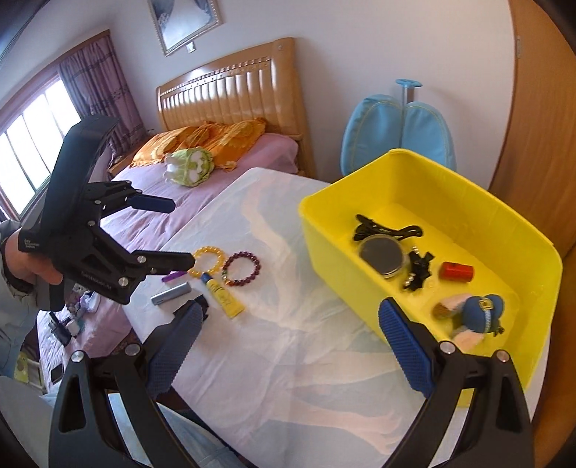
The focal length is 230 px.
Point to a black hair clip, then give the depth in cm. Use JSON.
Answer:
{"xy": [385, 229], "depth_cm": 34.0}

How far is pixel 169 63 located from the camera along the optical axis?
55.29 inches

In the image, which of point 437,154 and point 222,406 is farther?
point 437,154

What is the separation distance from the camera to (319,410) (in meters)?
0.208

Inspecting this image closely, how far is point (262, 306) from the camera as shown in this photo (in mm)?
324

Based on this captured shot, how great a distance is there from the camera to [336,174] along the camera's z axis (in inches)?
55.24

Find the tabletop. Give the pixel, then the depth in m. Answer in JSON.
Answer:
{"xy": [290, 347], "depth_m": 0.274}

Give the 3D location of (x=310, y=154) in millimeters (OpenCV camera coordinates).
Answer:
(139, -501, 1350)

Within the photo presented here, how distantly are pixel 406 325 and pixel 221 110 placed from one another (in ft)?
5.549

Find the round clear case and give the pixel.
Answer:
[381,256]

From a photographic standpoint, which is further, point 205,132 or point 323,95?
point 205,132

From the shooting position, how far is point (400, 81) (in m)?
0.679

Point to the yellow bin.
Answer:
[518, 221]

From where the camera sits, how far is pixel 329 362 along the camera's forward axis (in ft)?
0.818

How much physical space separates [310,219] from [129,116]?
344.8 centimetres

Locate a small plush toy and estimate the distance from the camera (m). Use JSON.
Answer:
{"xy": [474, 313], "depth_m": 0.194}

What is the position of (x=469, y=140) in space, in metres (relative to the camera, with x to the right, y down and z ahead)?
(0.833, -0.438, 0.724)

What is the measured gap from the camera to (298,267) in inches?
14.15

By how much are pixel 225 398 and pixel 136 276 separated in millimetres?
217

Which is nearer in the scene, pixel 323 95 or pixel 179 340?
pixel 179 340

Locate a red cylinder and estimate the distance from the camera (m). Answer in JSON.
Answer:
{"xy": [456, 271], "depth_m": 0.257}

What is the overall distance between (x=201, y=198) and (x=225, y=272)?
696 mm

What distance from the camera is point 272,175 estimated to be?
560 mm
